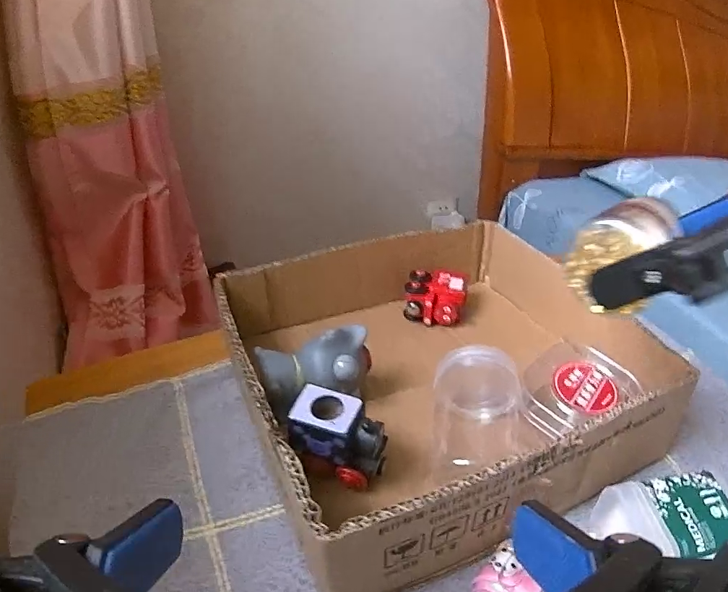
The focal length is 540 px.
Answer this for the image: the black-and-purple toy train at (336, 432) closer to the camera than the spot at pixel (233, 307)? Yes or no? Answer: Yes.
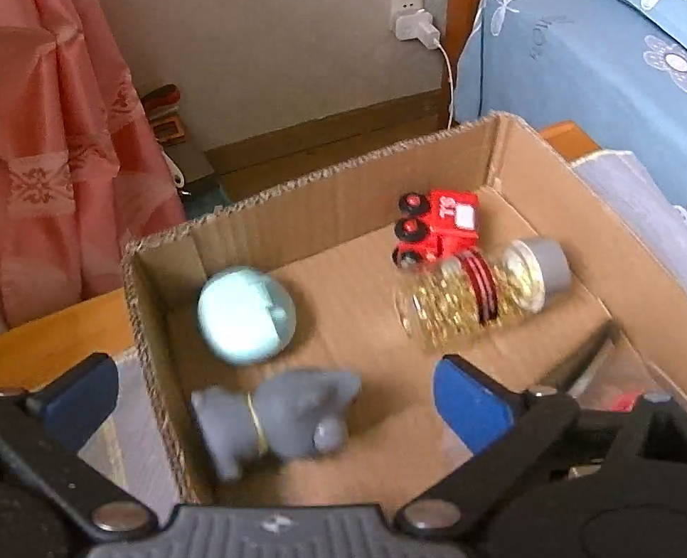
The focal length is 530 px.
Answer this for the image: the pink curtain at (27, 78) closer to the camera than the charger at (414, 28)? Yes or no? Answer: Yes.
